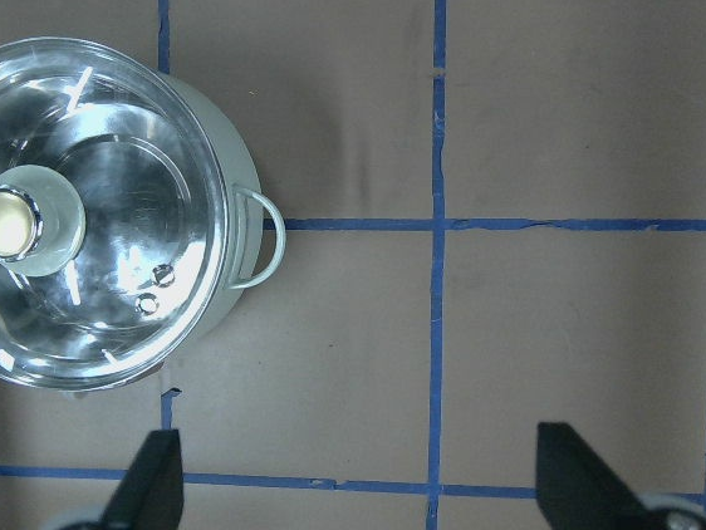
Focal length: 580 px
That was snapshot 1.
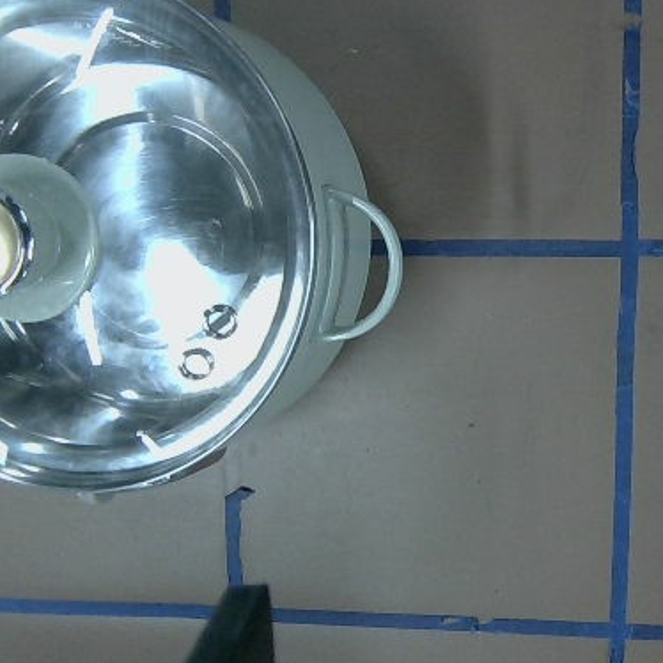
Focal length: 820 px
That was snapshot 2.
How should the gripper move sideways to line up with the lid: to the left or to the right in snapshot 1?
left
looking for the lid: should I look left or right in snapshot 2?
left
